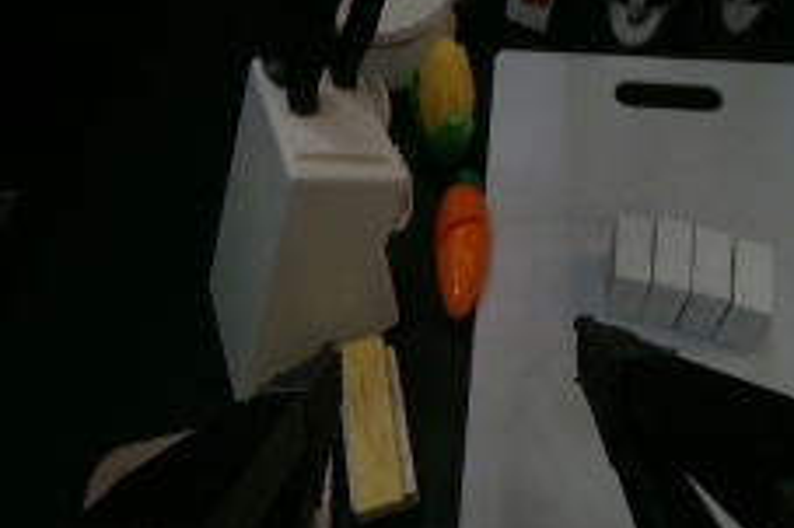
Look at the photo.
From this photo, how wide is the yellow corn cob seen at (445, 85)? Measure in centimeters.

4.2 cm

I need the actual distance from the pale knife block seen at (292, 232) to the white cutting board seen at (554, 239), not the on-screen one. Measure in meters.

0.184 m

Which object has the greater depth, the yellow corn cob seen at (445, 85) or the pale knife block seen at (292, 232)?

the yellow corn cob

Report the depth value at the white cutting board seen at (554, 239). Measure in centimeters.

37.3 cm

